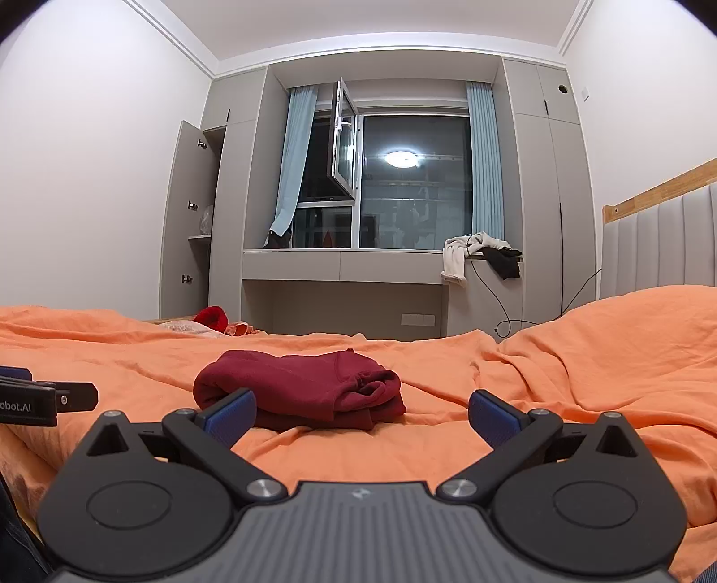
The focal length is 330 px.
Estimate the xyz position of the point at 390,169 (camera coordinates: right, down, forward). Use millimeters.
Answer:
(252, -1292, 2780)

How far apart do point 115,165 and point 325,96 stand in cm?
190.8

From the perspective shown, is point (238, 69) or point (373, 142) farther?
point (373, 142)

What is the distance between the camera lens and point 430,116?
104.26 inches

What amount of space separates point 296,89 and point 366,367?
116.87 inches

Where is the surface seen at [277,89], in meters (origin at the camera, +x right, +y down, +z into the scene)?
(-0.725, -1.906, 2.305)

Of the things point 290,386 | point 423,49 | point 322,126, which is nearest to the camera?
point 290,386

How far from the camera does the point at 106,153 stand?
1.38 metres

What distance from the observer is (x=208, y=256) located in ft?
8.15

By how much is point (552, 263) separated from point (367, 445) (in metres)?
2.00

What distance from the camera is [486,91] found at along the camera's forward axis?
7.304ft

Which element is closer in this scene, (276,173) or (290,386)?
(290,386)

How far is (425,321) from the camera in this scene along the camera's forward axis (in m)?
2.49

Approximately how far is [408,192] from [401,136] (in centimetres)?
55.4

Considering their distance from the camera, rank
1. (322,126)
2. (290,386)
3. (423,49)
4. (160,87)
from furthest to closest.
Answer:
1. (322,126)
2. (423,49)
3. (160,87)
4. (290,386)

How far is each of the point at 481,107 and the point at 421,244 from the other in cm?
132.7

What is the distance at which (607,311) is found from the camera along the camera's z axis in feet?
1.80

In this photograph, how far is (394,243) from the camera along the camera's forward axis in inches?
110.47

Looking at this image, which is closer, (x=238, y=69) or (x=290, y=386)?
(x=290, y=386)

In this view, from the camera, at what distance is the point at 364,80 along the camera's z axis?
2346 millimetres

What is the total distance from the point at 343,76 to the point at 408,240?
5.101 feet

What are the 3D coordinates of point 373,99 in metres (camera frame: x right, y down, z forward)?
(0.096, -1.914, 2.533)

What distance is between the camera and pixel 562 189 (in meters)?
1.79
